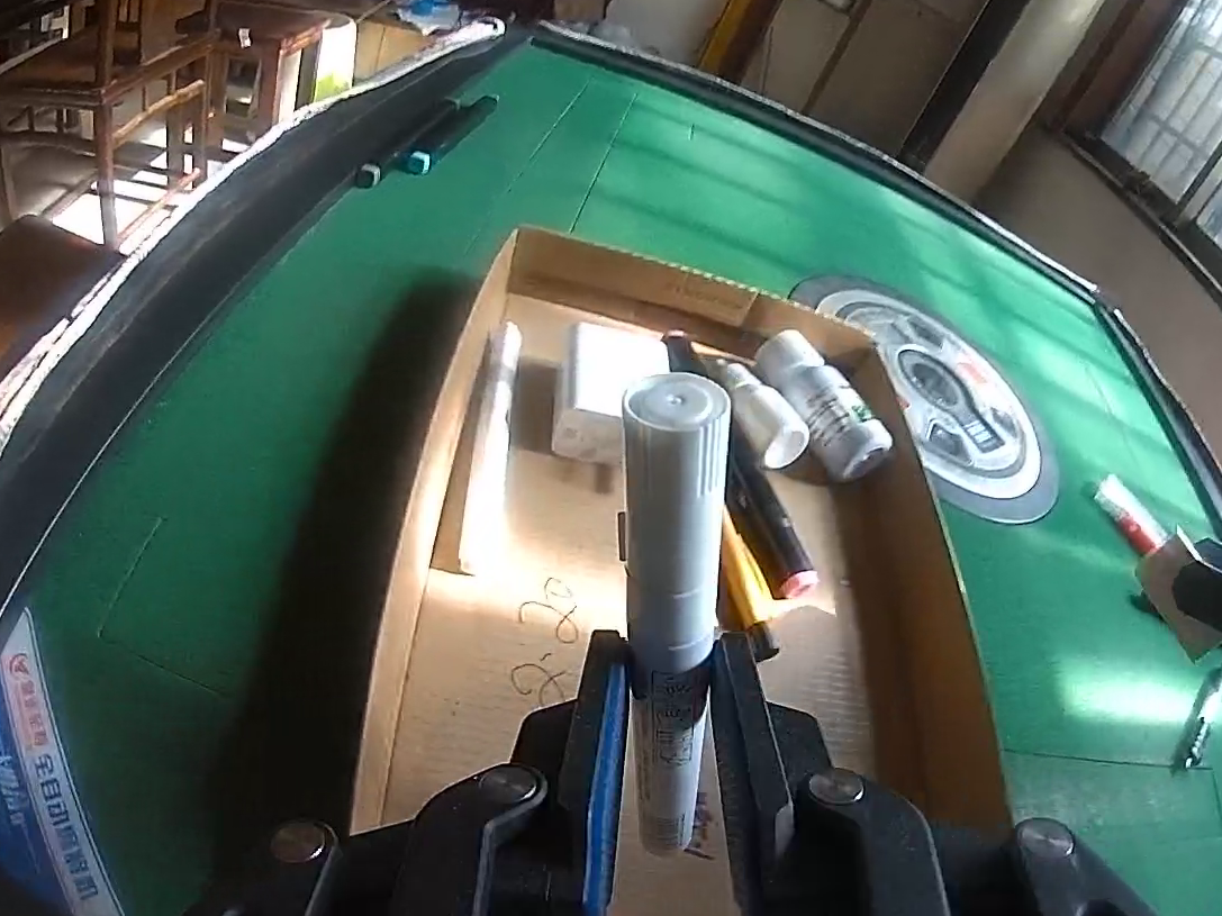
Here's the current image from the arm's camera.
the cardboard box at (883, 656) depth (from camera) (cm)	26.3
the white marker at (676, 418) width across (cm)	1.4
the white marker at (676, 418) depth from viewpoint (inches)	3.4
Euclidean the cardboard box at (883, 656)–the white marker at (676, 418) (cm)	21.3
